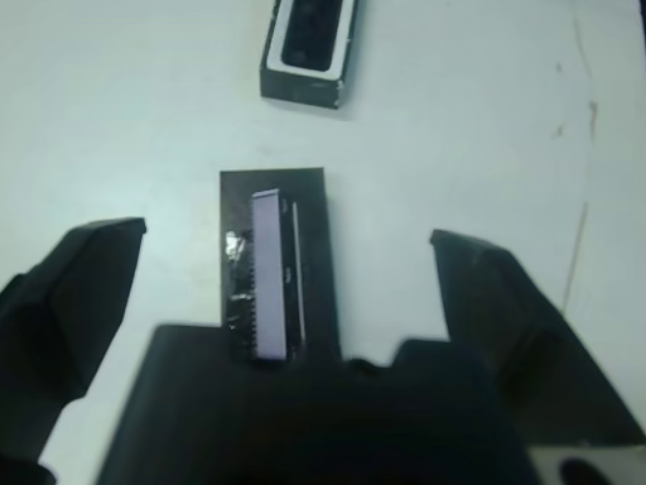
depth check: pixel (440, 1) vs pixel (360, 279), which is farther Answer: Pixel (440, 1)
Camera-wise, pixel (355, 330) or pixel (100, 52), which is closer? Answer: Pixel (355, 330)
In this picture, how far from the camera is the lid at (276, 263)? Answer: Approximately 0.173 meters
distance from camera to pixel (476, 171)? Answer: Approximately 0.233 meters
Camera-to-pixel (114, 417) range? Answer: Approximately 0.170 meters
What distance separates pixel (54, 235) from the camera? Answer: Approximately 0.194 meters
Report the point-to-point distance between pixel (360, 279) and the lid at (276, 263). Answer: Approximately 0.053 meters
